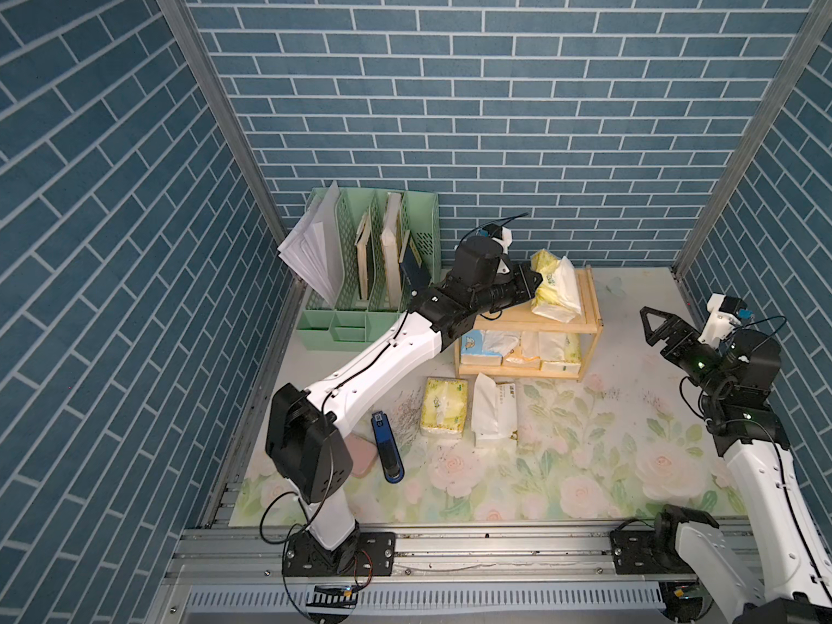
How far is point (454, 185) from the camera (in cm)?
105.2
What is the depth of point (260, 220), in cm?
107.3
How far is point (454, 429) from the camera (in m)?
0.876
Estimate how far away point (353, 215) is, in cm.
110.1
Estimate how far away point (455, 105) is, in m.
0.892
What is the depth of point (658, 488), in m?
0.838
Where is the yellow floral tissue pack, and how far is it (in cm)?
(445, 406), 90.9 cm
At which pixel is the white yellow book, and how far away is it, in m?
(390, 237), 0.928 m
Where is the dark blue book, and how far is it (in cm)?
(409, 266), 102.7 cm
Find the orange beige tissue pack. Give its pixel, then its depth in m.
(516, 357), 0.958 m
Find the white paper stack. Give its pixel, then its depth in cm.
(314, 251), 92.7 cm
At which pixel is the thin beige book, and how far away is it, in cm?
(363, 236), 100.9 cm
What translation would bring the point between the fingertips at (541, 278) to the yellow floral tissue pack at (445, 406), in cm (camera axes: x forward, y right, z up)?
15.0, -19.3, -27.9
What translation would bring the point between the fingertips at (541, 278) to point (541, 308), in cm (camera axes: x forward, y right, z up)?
-2.1, -0.2, -5.6
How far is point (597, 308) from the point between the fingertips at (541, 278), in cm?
17.3
